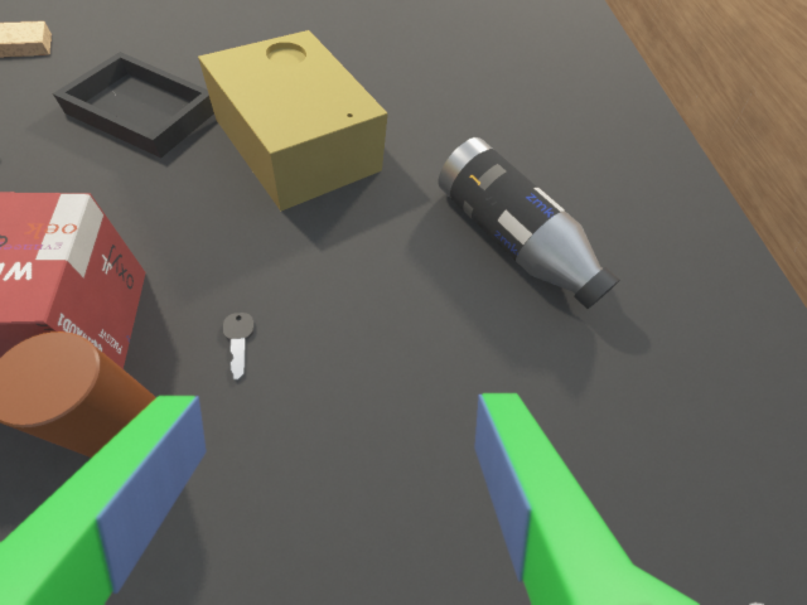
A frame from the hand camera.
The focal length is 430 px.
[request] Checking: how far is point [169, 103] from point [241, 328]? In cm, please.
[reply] 24.0 cm
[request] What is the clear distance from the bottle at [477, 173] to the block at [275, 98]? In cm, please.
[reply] 5.3 cm
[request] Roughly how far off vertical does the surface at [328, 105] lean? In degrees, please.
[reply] 90 deg
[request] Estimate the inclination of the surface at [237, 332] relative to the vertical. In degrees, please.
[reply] 88 deg
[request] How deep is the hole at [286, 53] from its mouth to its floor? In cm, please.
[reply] 0.5 cm
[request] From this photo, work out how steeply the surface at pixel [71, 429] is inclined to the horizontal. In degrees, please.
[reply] 90 deg
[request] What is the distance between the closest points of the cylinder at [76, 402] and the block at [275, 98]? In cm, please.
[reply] 16.1 cm
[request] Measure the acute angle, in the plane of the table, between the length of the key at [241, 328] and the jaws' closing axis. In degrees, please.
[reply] 83 deg
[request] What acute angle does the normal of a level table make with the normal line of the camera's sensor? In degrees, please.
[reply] 31 deg
